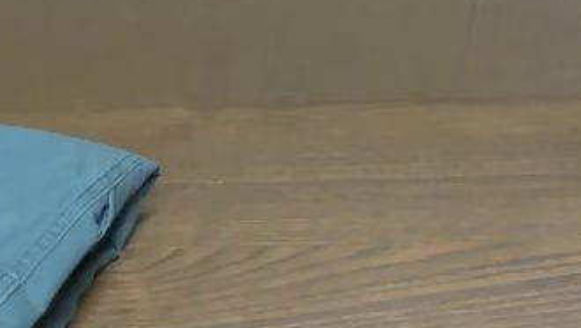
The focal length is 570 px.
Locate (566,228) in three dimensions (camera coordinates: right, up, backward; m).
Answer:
(0.200, -0.047, -0.434)

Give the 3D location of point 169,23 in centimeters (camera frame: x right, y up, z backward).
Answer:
(-12.1, 14.0, -56.8)

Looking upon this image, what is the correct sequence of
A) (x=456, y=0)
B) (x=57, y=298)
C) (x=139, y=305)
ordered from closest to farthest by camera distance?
(x=57, y=298), (x=139, y=305), (x=456, y=0)

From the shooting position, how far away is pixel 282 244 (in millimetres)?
408

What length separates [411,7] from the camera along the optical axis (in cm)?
58.0

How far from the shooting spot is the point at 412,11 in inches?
22.94

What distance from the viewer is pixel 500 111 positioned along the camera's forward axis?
61.8cm

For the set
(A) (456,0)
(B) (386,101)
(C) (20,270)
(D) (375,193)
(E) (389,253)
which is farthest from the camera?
(B) (386,101)

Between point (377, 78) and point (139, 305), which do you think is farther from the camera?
point (377, 78)

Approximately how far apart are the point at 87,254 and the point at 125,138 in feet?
0.745

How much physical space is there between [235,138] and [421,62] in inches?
8.39

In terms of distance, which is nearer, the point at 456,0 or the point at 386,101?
the point at 456,0

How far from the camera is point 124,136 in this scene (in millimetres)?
558

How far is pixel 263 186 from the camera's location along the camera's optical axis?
1.573 ft

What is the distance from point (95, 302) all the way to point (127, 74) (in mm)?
307

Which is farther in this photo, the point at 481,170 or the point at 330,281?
the point at 481,170

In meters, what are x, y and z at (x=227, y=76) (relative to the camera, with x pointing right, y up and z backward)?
(-0.067, 0.091, -0.602)

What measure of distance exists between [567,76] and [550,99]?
0.029 meters

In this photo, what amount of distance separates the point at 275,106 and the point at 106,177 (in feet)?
0.947

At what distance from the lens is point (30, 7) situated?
0.549 metres

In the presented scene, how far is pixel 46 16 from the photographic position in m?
0.554

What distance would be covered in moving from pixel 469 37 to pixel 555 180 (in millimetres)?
183

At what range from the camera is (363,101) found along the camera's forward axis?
62.9 cm
